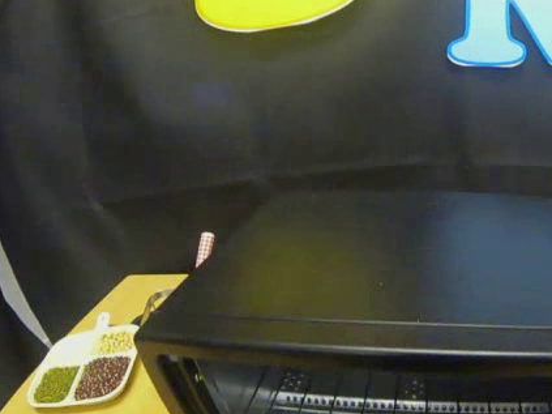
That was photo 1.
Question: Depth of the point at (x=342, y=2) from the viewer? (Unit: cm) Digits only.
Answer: 55.5

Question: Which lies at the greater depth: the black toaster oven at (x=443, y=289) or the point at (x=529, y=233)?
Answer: point at (x=529, y=233)

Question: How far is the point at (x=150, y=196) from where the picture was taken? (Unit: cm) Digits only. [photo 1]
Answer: 71.7

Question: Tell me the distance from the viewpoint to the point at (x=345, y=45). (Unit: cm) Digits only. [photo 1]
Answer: 57.2

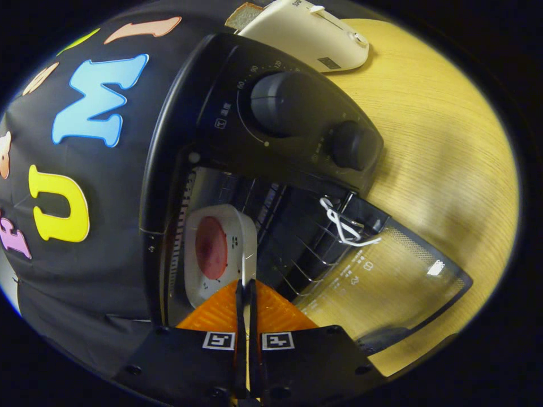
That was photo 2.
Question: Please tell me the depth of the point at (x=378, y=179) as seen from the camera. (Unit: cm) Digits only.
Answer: 17.1

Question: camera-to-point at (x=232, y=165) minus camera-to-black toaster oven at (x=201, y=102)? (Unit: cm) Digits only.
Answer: 2.3

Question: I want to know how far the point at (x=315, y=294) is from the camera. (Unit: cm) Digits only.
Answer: 19.7

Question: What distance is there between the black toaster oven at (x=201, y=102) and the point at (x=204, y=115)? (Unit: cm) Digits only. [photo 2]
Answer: 0.7

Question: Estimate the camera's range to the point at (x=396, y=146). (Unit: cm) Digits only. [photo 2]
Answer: 15.3

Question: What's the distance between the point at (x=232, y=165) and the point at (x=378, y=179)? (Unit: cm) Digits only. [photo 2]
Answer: 16.1

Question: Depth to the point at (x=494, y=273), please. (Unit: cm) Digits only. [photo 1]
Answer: 20.4

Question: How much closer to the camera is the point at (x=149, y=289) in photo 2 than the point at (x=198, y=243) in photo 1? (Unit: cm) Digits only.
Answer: 61.8

